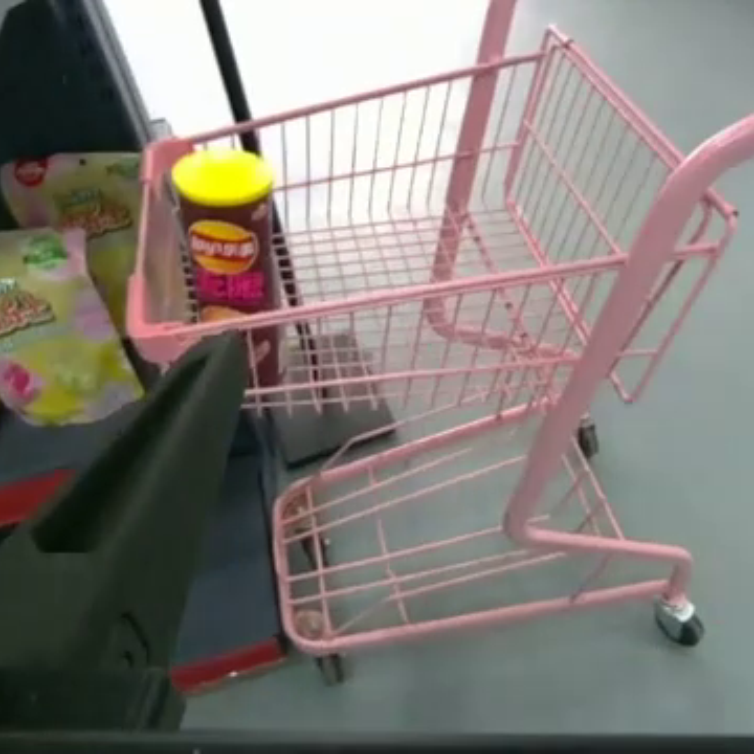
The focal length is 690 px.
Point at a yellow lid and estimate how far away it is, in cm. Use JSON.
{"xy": [220, 176], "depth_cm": 48.5}
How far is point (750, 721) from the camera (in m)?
0.98
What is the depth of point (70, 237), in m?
0.63
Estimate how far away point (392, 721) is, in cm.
98.5
